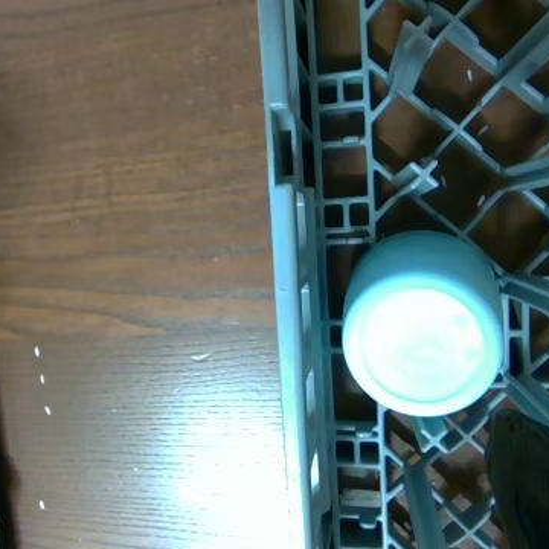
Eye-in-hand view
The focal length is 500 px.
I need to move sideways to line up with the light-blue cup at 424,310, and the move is 68 mm right.
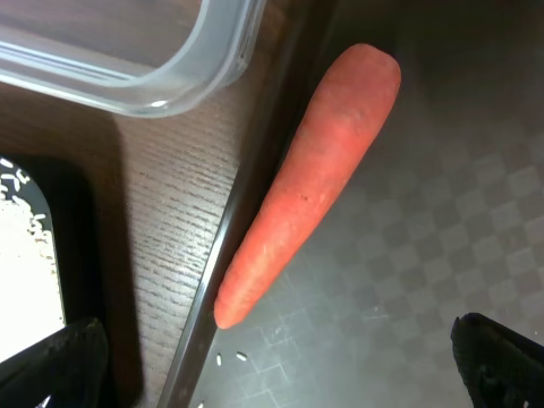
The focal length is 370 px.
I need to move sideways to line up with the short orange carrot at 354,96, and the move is 28 mm right.
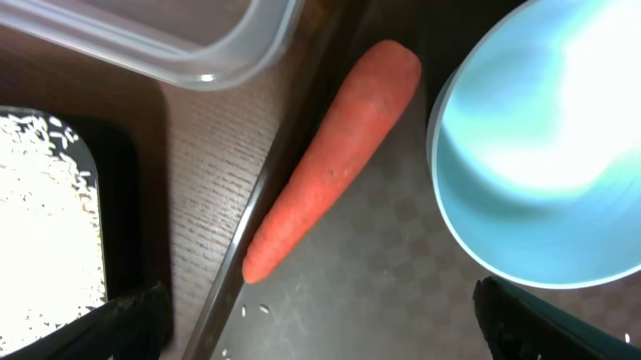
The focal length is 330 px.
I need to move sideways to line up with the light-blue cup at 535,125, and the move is 110 mm right.
